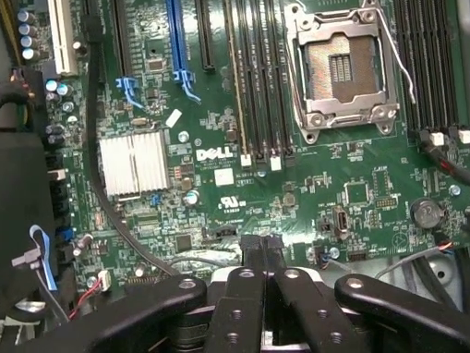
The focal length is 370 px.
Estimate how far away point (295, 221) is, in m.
0.271
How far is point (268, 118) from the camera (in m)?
0.264
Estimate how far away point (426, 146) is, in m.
0.257
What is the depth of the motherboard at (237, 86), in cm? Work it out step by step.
Actual size ~ 31.0 cm
Edges: (47, 104), (462, 65)
Apparent size = sqrt((462 - 47)**2 + (104 - 65)**2) = 417 px
Distance = focal length * actual size / apparent size = 370 * 31.0 / 417 = 27.5 cm
